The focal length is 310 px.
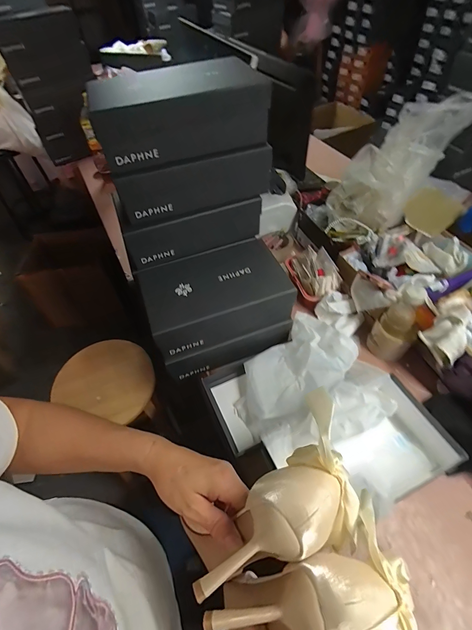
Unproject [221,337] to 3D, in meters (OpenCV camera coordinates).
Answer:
(-0.032, 0.049, 0.652)

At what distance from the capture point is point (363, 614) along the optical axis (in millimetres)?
208

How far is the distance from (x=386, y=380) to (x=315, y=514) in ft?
1.481

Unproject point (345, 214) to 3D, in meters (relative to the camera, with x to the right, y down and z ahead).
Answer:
(0.301, -0.277, 0.866)

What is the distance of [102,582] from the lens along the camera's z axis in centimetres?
27.2

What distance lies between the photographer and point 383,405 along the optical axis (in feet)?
1.795

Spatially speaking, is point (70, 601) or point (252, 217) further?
point (252, 217)

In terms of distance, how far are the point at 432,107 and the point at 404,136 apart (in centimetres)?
7.1

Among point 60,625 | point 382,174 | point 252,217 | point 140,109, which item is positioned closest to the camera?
point 60,625

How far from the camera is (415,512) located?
55.2 cm

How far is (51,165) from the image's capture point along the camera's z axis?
1.696 metres

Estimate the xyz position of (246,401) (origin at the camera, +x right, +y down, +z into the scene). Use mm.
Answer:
(22, 188, 661)

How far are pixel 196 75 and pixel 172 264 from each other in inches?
14.92

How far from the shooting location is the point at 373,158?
823mm

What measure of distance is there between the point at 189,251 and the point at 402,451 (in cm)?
60.4

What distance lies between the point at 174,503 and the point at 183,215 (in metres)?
0.508

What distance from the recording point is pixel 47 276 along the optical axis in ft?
4.401

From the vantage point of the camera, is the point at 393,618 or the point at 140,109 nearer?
the point at 393,618

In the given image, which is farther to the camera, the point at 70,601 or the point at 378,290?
the point at 378,290

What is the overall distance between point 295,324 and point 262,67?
27.82 inches

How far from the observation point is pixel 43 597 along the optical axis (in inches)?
8.03

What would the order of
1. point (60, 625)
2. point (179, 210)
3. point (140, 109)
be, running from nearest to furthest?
point (60, 625), point (140, 109), point (179, 210)

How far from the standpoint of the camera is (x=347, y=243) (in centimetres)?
81.0
